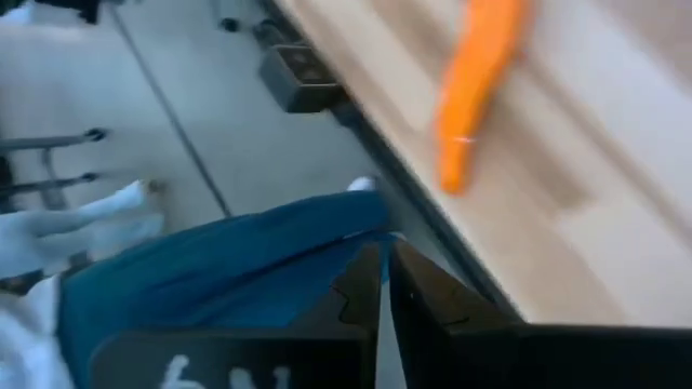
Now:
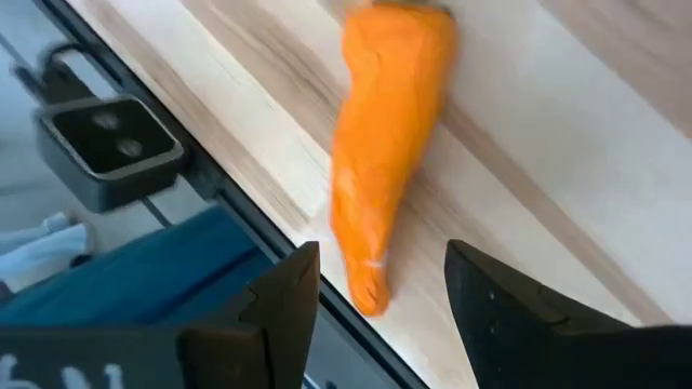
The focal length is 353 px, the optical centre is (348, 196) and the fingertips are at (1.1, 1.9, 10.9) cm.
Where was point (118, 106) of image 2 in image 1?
[305, 51]
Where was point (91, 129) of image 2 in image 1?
[293, 59]
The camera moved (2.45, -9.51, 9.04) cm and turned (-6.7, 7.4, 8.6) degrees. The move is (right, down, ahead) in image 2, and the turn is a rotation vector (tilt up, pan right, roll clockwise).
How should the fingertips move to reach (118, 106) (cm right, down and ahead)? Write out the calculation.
In image 1: (305, 51)
Lens distortion: small
With the camera's turn undone = (305, 51) rotated by (6.7, -7.4, -8.6) degrees = (227, 8)
Shift in x = 227 - 118 = 109 px
Pixels from centre = 227 - 348 = -121 px
Depth = (focal length * move right - pixels from centre * move ahead) / shift = (353 * 2.45 - (-121) * 9.04) / 109 = (864.85 - (-1093.84)) / 109 = 1958.69 / 109 = 18.0 cm
Right of the camera ≈ -11.9 cm
Down from the camera ≈ -4.6 cm
From the fingertips = (right, down, depth) - fingertips = (-11.9, -4.6, 18.0) - (1.1, 1.9, 10.9) = (-13.0, -6.5, 7.1) cm
Would closing now pinch that exact spot? no
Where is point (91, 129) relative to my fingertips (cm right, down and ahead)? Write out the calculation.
In image 1: (293, 59)
Lens distortion: small
With the camera's turn undone = (293, 59) rotated by (6.7, -7.4, -8.6) degrees = (216, 18)
Shift in x = 216 - 91 = 125 px
Pixels from centre = 216 - 348 = -132 px
Depth = (focal length * move right - pixels from centre * move ahead) / shift = (353 * 2.45 - (-132) * 9.04) / 125 = (864.85 - (-1193.28)) / 125 = 2058.13 / 125 = 16.5 cm
Right of the camera ≈ -12.2 cm
Down from the camera ≈ -3.2 cm
From the fingertips = (right, down, depth) - fingertips = (-12.2, -3.2, 16.5) - (1.1, 1.9, 10.9) = (-13.3, -5.1, 5.6) cm
Would closing now pinch that exact spot? no
